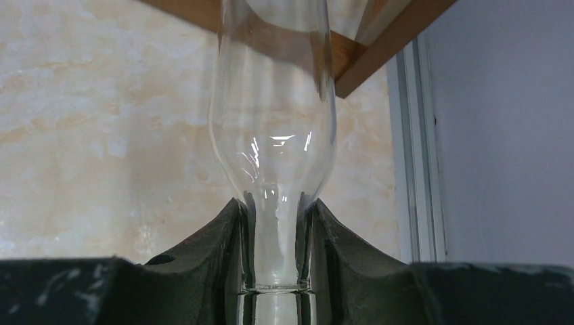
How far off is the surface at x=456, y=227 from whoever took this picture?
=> 281 millimeters
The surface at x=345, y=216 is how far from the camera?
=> 226 millimeters
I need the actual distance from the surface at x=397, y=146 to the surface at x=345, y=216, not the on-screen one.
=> 77 millimeters
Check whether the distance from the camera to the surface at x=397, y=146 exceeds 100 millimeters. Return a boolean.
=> true
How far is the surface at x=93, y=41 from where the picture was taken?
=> 204 millimeters
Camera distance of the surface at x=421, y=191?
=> 256 millimeters
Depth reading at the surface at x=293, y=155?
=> 147 millimeters
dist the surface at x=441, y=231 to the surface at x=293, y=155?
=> 195 millimeters
